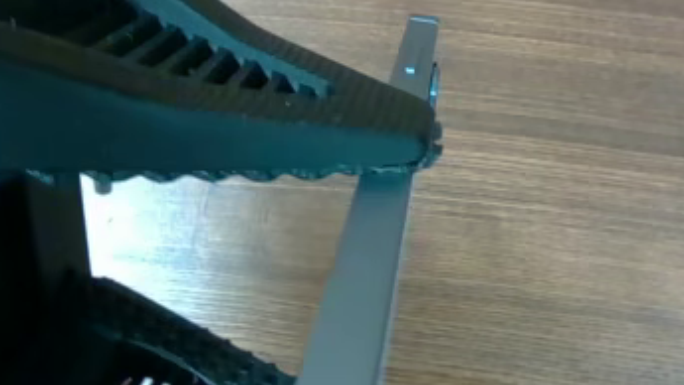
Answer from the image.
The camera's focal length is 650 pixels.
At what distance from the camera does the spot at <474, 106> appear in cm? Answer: 38.8
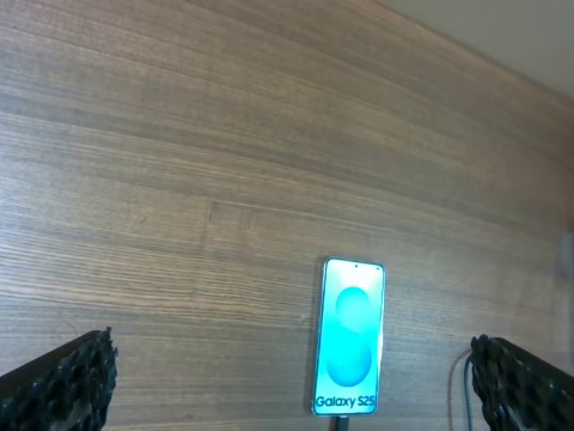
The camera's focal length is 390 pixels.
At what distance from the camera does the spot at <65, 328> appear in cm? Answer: 29.2
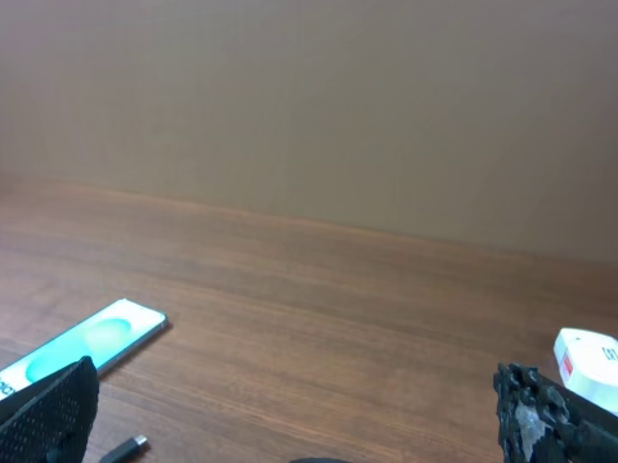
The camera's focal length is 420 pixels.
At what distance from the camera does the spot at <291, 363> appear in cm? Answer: 37.2
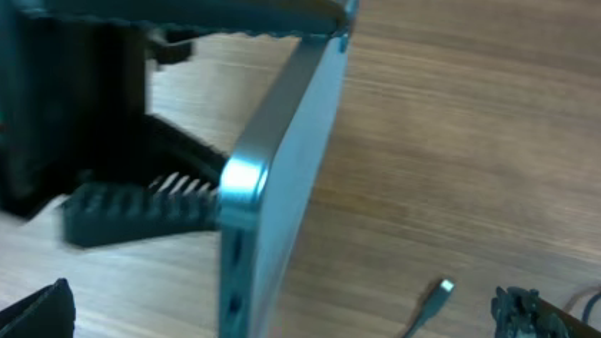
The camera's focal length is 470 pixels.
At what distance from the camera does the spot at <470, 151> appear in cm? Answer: 39.0
